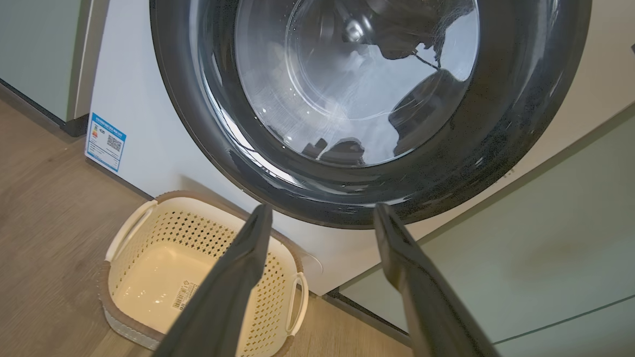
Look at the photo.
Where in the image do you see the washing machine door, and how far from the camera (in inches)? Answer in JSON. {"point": [520, 117], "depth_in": 11.6}
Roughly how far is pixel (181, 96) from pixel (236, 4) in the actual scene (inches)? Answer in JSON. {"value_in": 5.7}
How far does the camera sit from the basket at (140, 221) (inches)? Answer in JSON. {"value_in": 16.1}
